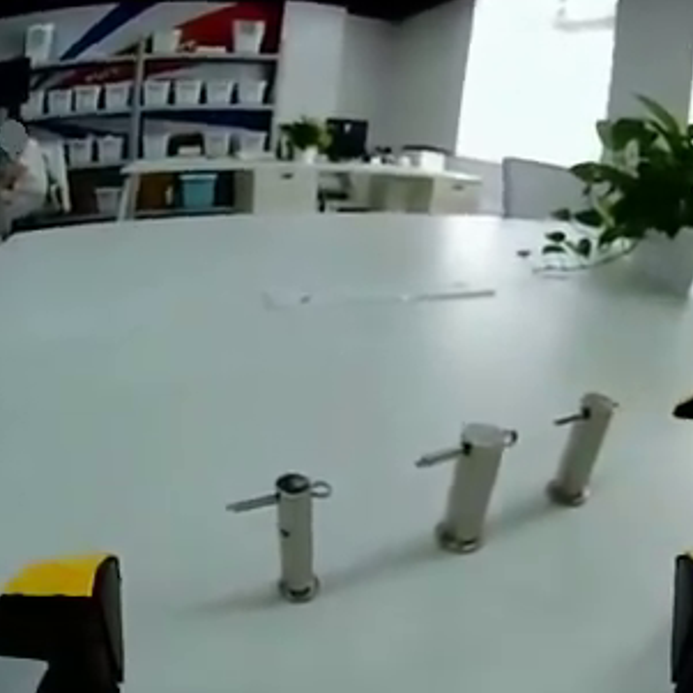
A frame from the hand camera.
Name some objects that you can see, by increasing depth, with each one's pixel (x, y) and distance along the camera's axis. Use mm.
- white cabinet: [277, 187], 2769 mm
- green potted plant: [307, 139], 3148 mm
- white storage bin: [86, 97], 3799 mm
- white storage bin: [116, 95], 3931 mm
- white storage bin: [109, 146], 4092 mm
- white storage bin: [187, 93], 4192 mm
- white storage bin: [155, 146], 4302 mm
- white storage bin: [247, 35], 4311 mm
- white storage bin: [219, 93], 4321 mm

